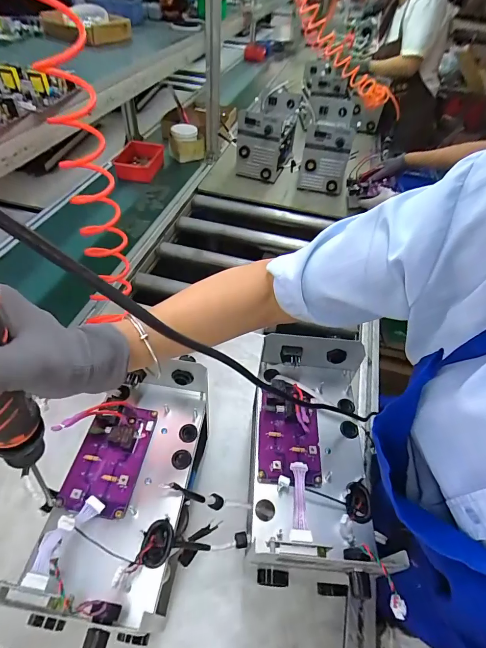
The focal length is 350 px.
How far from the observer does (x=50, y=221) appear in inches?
41.16

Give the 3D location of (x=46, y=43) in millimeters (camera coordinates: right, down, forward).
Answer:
(-594, -849, 1052)

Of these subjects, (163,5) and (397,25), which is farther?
(397,25)

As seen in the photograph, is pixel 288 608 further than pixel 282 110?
No

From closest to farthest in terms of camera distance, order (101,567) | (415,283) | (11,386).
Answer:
(11,386), (415,283), (101,567)

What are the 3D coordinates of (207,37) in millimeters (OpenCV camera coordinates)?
(-107, -864, 1050)

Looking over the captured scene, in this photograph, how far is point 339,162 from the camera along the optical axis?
1141 millimetres

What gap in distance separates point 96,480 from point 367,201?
106.5 cm

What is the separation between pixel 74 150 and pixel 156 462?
1133 mm

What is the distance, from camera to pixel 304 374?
567mm

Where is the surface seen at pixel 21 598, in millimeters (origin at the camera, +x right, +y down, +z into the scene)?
(-200, 247, 313)

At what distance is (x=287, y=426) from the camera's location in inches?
19.46

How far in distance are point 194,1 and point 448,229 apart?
4.416ft

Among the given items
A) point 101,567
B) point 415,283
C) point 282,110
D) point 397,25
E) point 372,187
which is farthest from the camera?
point 397,25

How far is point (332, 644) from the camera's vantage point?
460mm

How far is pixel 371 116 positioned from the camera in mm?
1526

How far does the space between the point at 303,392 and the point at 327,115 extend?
115.8cm

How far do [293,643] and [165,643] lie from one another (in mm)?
168

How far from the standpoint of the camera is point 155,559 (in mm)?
392

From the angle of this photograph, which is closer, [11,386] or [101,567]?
[11,386]

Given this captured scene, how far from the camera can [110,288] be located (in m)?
0.18

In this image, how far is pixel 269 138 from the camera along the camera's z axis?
1.17 m

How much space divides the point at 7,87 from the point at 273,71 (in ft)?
7.27
